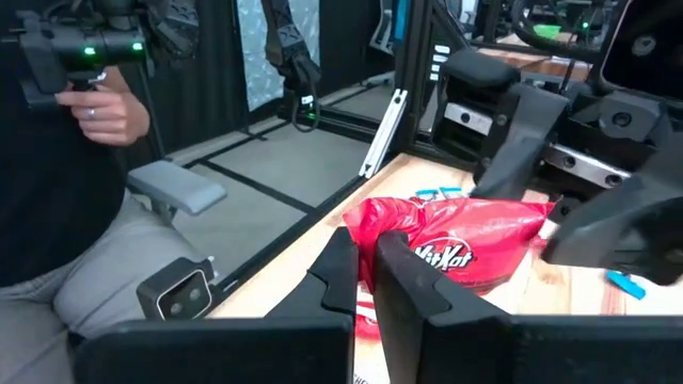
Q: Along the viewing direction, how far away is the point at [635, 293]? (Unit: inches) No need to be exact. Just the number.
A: 13
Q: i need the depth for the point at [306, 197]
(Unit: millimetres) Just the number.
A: 2109
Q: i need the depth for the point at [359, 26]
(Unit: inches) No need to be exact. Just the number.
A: 151
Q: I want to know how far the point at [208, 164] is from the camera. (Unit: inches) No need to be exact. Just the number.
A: 98
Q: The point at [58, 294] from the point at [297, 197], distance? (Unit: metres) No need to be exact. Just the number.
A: 1.64
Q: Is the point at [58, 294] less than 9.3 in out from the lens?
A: nope
